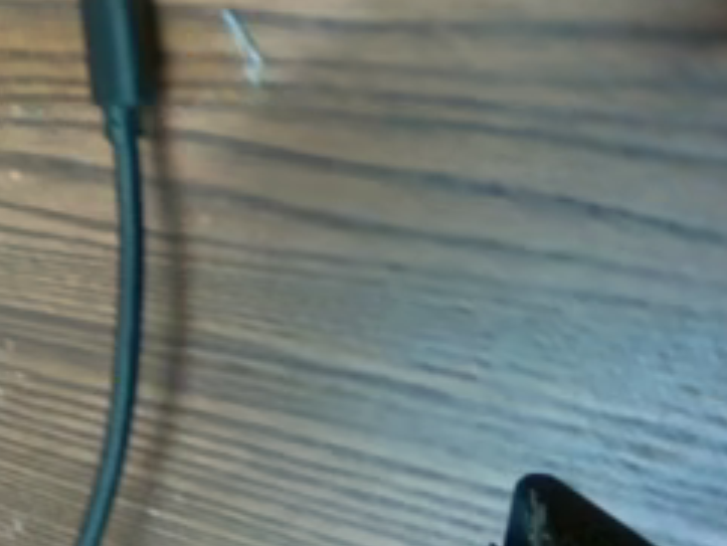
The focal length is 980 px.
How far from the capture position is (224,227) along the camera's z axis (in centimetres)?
16.7

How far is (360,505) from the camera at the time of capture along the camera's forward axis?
7.26 inches

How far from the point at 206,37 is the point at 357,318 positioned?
0.052 meters

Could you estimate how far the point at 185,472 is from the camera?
19.7 centimetres

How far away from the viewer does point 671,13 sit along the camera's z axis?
0.423 ft

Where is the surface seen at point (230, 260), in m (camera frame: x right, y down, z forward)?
(-0.023, -0.002, 0.170)

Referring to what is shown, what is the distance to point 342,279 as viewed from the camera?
6.46 inches

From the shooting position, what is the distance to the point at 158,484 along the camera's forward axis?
7.95 inches

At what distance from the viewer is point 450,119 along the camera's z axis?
0.476 ft

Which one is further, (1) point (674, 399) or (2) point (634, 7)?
(1) point (674, 399)

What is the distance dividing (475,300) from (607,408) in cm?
2.5

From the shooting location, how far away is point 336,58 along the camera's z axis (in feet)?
0.481

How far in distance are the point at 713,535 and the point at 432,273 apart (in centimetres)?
5.6

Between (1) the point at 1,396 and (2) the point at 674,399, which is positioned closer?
(2) the point at 674,399

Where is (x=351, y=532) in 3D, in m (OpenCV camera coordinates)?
(-0.003, 0.047, 0.188)

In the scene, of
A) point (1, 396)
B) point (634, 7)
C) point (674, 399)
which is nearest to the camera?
point (634, 7)

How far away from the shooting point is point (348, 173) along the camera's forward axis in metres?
0.155

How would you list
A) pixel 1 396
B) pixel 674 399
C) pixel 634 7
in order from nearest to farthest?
pixel 634 7 < pixel 674 399 < pixel 1 396

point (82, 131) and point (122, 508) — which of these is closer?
point (82, 131)

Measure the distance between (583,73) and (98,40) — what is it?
7.3cm

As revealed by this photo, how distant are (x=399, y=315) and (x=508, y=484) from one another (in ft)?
0.109

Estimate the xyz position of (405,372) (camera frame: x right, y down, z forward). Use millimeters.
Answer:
(6, 16, 168)

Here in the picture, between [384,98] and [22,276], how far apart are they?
88 millimetres
